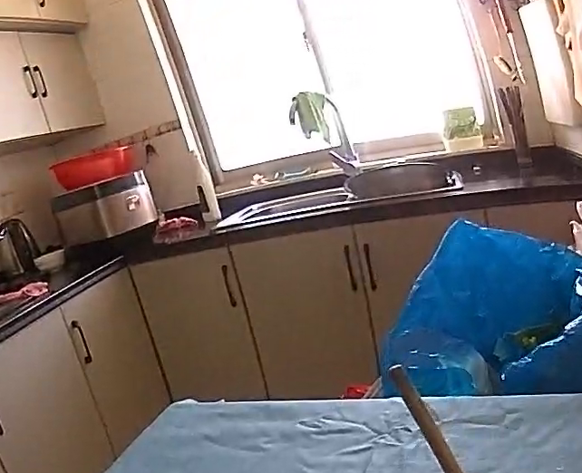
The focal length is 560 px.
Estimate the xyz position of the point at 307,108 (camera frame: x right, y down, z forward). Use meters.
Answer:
(0.071, -0.429, 1.832)

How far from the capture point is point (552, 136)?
1746 mm

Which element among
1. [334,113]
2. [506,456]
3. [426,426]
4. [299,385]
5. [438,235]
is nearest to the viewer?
[426,426]

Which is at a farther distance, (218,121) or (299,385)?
(218,121)

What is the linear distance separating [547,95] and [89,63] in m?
1.723

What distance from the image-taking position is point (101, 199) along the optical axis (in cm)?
164.9

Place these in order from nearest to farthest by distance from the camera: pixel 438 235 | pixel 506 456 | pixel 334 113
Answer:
pixel 506 456
pixel 438 235
pixel 334 113

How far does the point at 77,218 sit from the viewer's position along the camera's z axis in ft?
5.572

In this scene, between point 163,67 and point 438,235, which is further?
point 163,67

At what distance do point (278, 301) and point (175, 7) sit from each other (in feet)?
4.366

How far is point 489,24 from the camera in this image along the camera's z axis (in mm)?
1781

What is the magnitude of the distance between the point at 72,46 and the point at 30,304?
50.04 inches

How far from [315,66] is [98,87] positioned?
34.61 inches

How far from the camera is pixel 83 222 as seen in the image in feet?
5.545

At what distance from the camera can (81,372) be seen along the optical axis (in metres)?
1.406

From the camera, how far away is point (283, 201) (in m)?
2.003

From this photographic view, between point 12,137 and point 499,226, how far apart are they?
149.2 cm

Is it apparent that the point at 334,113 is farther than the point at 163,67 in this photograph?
No

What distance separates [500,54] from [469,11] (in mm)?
195

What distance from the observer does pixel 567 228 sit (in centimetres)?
136.2

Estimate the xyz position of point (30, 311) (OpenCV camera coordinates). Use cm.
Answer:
(-64.7, 17.0, 127.4)

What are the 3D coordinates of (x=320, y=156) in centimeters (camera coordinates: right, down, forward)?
(12.3, -31.6, 217.1)

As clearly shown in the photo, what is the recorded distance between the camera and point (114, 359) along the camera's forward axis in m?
1.572
